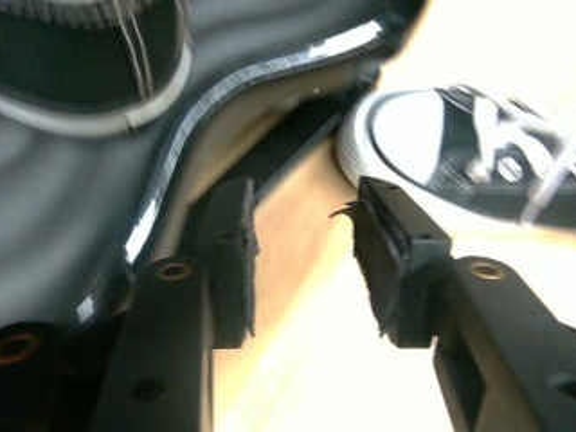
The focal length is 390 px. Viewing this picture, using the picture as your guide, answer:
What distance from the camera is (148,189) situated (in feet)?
0.458

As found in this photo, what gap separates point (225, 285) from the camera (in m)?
0.082

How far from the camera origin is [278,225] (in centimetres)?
24.9

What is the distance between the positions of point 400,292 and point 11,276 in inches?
5.14

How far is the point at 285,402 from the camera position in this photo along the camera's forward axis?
0.219 metres

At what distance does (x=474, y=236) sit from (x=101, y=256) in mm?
222

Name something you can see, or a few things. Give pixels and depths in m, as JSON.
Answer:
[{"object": "black-and-white sneaker", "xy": [517, 150], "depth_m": 0.214}]

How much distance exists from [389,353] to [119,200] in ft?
0.571

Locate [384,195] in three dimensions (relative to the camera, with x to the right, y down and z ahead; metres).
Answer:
(0.025, -0.005, 0.102)

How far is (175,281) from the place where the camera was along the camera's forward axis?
7.2 centimetres

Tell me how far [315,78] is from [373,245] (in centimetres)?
9.8

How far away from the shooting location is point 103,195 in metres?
0.142

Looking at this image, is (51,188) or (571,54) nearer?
(51,188)

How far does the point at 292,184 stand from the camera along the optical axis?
0.846 feet

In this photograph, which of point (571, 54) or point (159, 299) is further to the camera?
point (571, 54)

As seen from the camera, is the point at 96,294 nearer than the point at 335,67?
Yes

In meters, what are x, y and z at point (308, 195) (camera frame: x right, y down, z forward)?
(0.013, -0.014, 0.256)

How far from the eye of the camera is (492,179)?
0.216m
